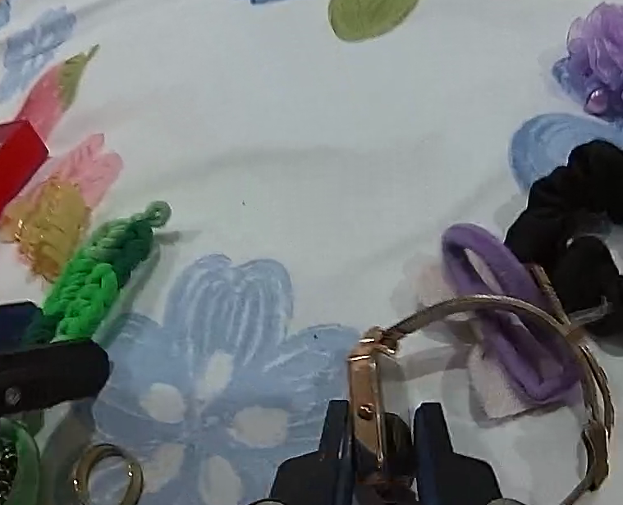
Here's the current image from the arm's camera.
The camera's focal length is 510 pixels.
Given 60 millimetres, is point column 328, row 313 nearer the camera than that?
No.
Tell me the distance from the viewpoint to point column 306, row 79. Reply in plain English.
As far as I can tell, point column 306, row 79 is 220 millimetres from the camera.
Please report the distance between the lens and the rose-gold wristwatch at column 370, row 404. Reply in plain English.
The rose-gold wristwatch at column 370, row 404 lies at roughly 108 millimetres from the camera.
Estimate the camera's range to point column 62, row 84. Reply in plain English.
The range from the camera to point column 62, row 84 is 314 millimetres.
